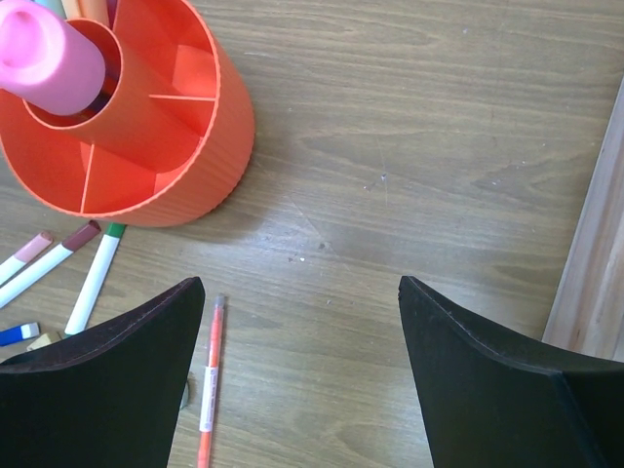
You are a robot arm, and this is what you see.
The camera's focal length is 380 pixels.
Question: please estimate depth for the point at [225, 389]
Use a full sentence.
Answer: Seen from the camera, the point at [225, 389] lies at a depth of 11.7 inches.

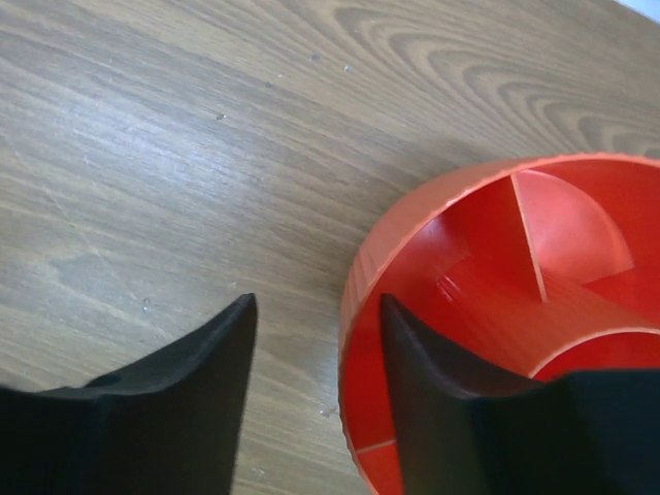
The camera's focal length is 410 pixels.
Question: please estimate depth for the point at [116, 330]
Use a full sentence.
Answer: Seen from the camera, the point at [116, 330] lies at a depth of 8.6 inches.

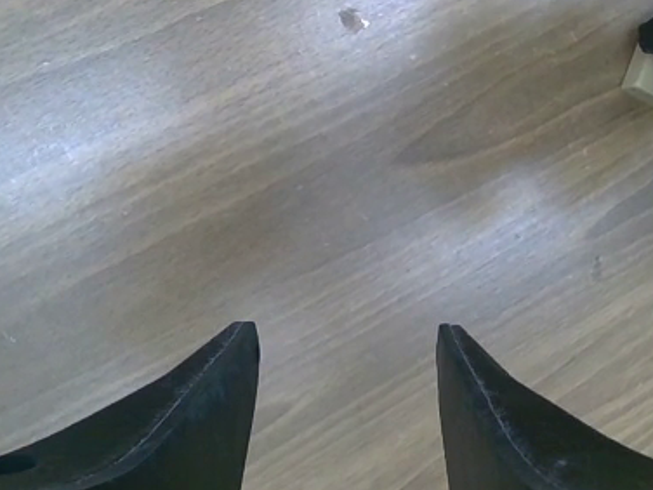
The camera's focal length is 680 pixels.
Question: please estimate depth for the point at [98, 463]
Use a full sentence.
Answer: Seen from the camera, the point at [98, 463] lies at a depth of 3.0 inches.

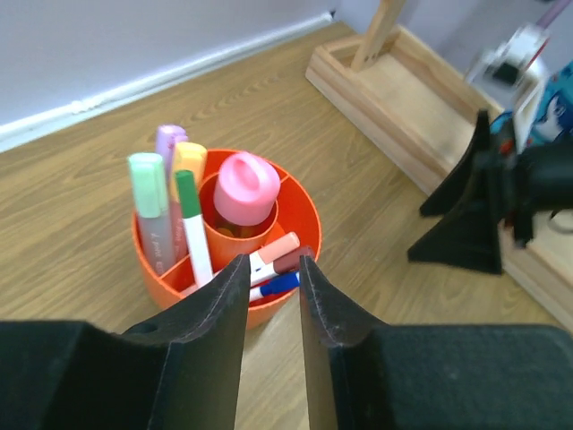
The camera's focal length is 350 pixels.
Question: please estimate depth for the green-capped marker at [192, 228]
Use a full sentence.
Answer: Seen from the camera, the green-capped marker at [192, 228] lies at a depth of 9.4 inches.

